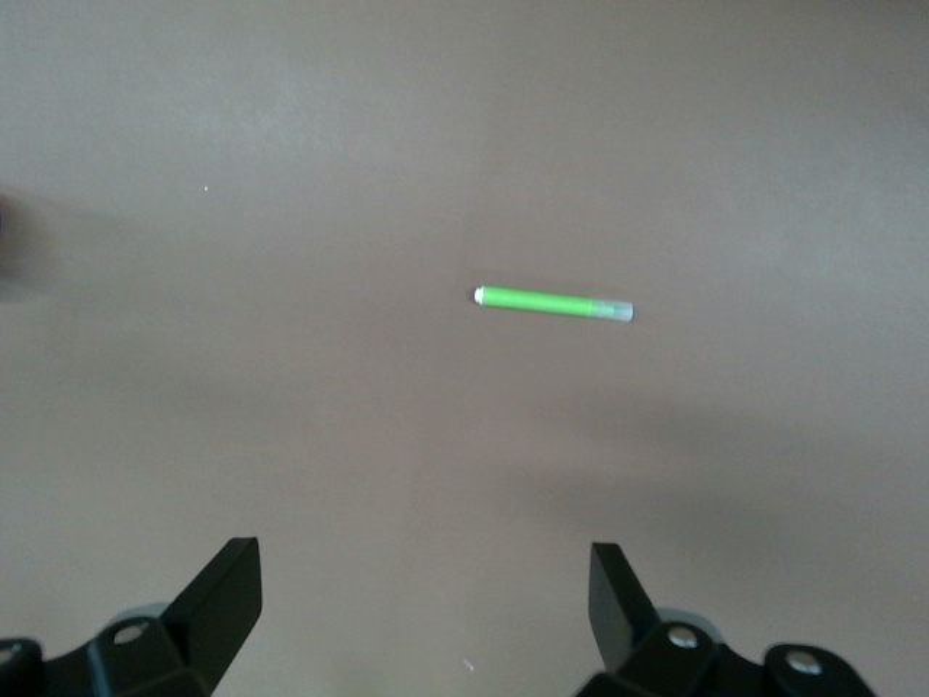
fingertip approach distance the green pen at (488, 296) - 32.1 cm.
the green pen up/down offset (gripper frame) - 6.8 cm up.
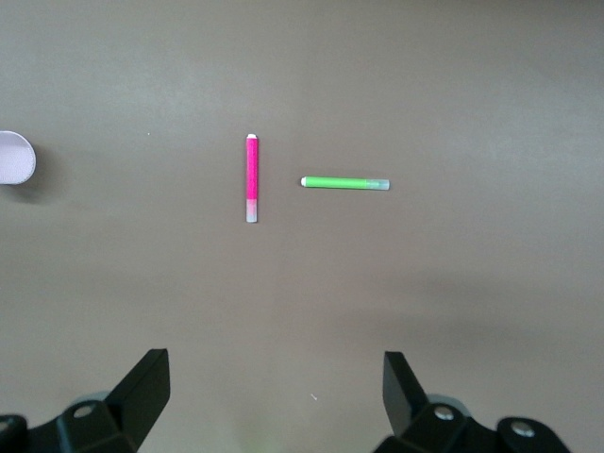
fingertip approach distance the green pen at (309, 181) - 40.5 cm.
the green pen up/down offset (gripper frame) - 8.4 cm up.
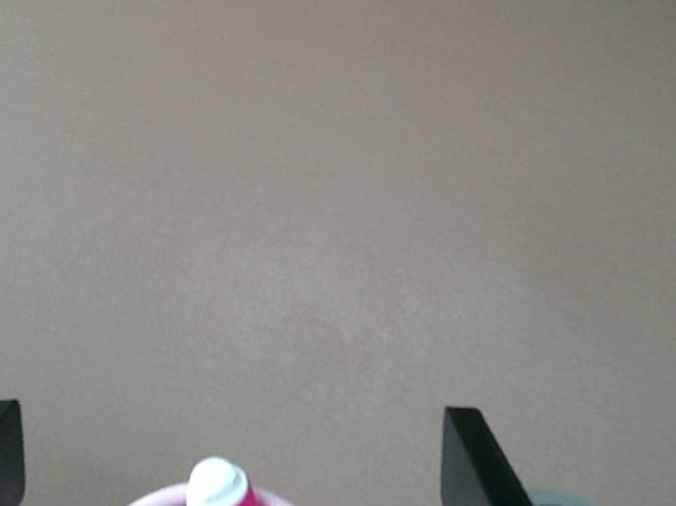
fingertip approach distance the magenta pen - 0.6 cm.
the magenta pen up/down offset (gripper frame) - 2.3 cm down.
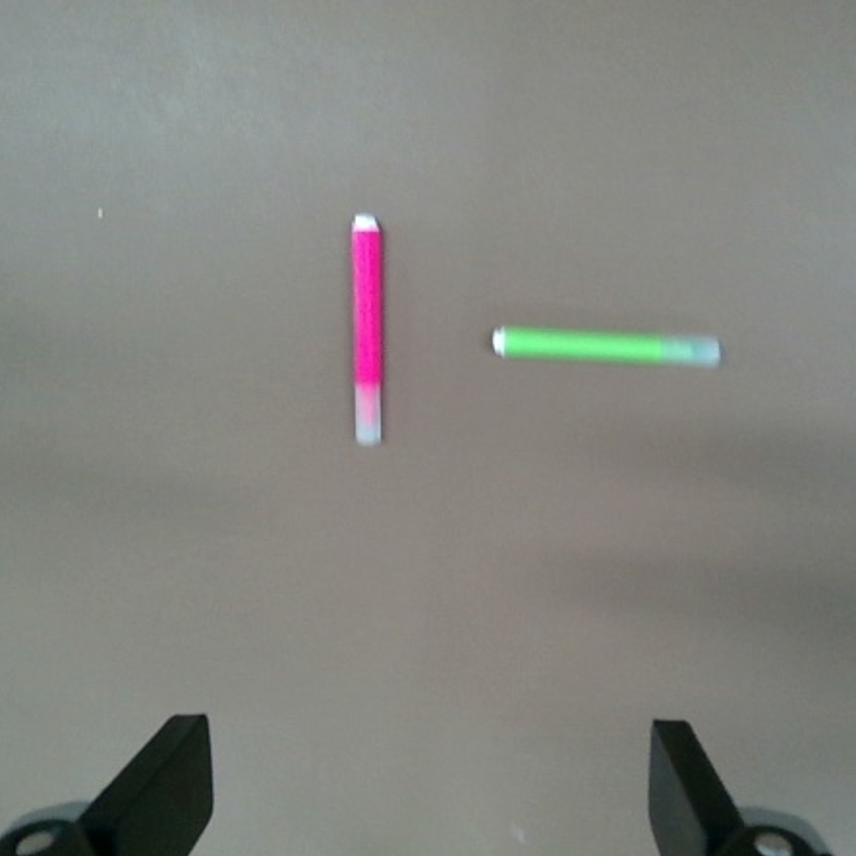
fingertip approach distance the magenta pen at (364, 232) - 28.9 cm.
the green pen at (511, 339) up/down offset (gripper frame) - 10.2 cm up.
